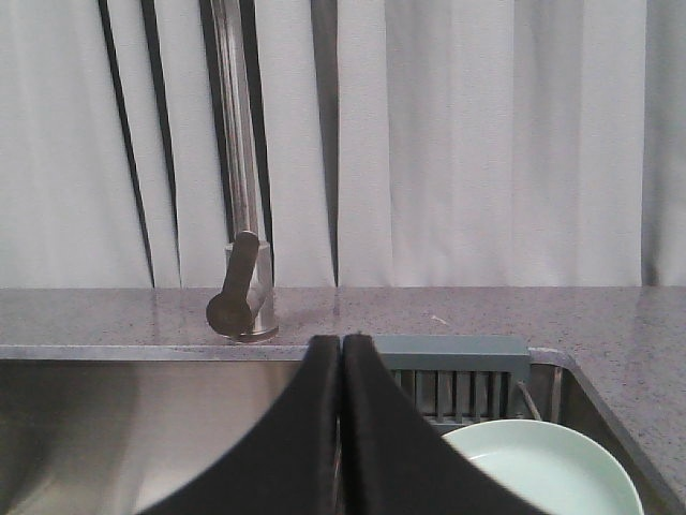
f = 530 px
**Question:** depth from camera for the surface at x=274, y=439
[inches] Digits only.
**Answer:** 3.0

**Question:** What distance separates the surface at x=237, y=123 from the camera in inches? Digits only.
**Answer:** 19.2

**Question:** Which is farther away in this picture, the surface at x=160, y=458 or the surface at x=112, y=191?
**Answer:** surface at x=112, y=191

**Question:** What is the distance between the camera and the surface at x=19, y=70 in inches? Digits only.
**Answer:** 25.7

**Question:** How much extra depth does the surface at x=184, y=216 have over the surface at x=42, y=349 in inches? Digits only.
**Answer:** 5.4

